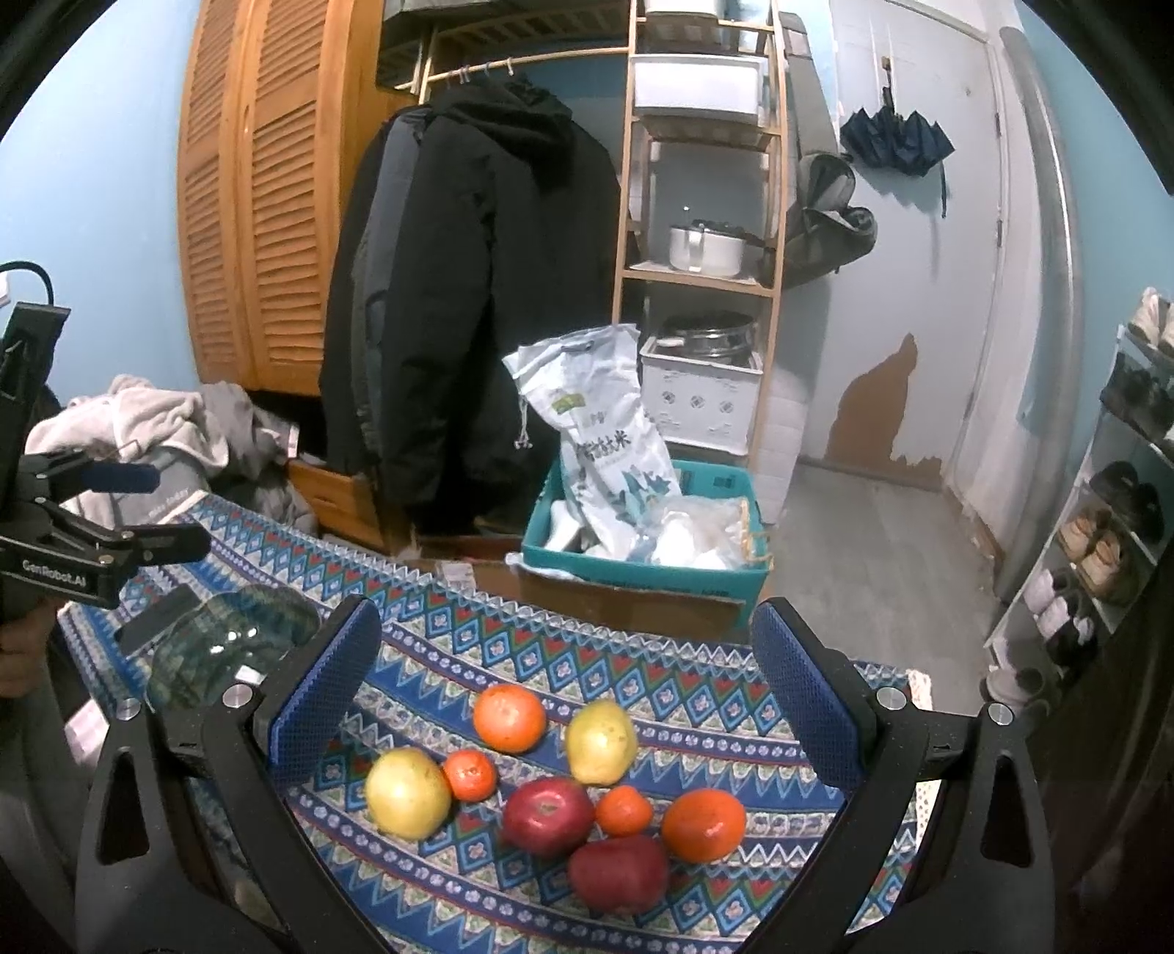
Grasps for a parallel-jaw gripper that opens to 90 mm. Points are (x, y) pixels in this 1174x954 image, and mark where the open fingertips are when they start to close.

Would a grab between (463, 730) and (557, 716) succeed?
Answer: Yes

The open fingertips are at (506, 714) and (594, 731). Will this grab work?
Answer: No

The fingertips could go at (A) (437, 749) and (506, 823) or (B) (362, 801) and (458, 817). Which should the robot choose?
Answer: B

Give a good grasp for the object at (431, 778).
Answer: [[408, 845], [431, 751]]

